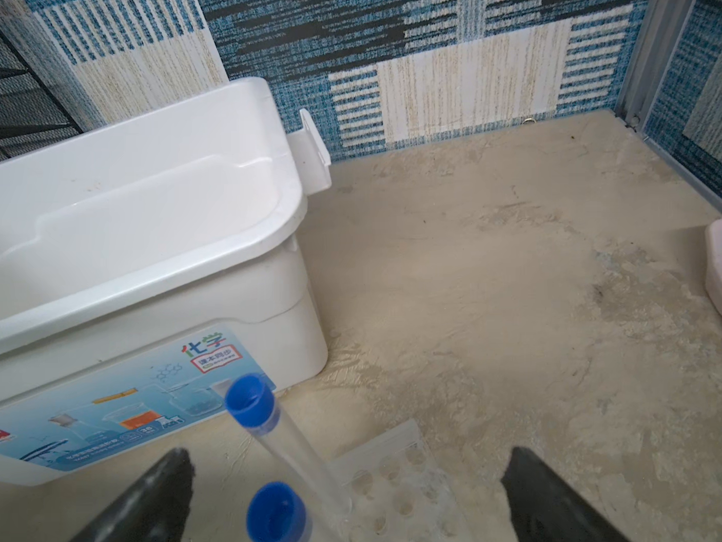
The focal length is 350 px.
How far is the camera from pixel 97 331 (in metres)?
0.180

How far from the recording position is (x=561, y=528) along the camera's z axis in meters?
0.073

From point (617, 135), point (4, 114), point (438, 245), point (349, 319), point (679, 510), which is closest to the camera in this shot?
point (679, 510)

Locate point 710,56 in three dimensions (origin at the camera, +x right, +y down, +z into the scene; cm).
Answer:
(39.6, -22.8, 40.9)

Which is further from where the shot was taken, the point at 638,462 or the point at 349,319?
the point at 349,319

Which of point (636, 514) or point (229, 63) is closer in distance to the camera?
point (636, 514)

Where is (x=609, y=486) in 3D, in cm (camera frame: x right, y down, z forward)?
(15.7, 12.7, 22.3)

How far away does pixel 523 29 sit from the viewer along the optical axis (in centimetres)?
46.4

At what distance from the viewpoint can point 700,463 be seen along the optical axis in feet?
0.734

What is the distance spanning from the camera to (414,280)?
0.358m

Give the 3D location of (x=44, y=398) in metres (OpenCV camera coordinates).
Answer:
(-0.194, 0.073, 0.205)

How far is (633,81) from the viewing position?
488 millimetres

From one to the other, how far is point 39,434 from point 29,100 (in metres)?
0.501

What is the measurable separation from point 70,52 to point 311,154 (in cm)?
45.8

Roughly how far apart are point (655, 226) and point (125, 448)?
516mm

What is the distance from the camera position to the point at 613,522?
212 millimetres

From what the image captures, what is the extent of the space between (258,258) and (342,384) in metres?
0.154

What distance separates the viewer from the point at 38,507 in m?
0.273

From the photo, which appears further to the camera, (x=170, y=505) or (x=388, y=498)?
(x=388, y=498)

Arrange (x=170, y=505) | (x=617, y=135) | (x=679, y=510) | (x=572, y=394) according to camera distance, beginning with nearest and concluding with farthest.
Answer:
(x=170, y=505), (x=679, y=510), (x=572, y=394), (x=617, y=135)

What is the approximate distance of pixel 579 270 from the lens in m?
0.331

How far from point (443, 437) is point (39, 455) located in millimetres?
295

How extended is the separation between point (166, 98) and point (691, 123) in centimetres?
70.4
